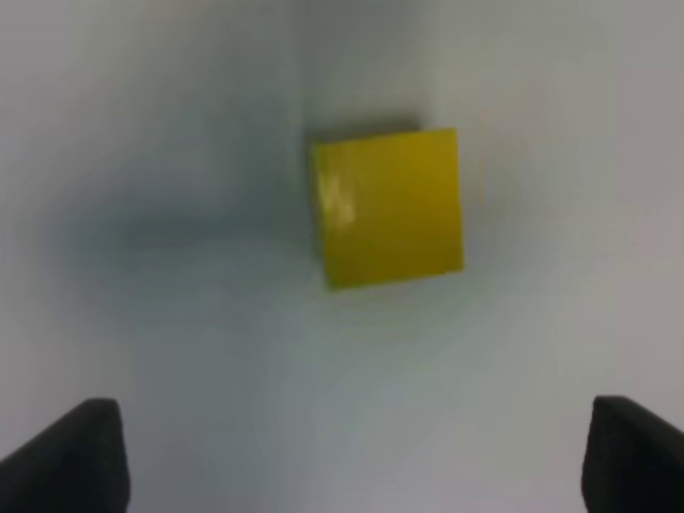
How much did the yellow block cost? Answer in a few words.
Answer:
Can't tell from the photo
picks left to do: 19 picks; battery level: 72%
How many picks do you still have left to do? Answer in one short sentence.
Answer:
I have 19 picks left to do.
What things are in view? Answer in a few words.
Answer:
Yellow block, pale surface, two dark gripper fingers
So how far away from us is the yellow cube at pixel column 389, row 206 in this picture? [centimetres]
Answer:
17.8 centimeters
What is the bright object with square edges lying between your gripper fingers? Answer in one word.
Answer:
Cube
